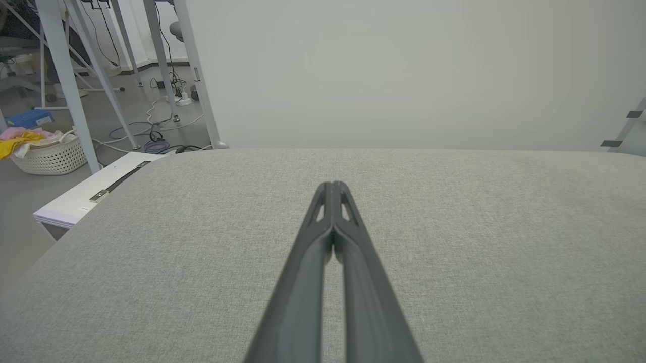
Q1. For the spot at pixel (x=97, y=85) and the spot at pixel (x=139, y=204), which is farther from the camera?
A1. Farther: the spot at pixel (x=97, y=85)

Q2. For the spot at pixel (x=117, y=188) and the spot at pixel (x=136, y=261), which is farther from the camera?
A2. Farther: the spot at pixel (x=117, y=188)

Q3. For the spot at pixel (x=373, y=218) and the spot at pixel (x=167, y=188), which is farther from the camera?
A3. Farther: the spot at pixel (x=167, y=188)

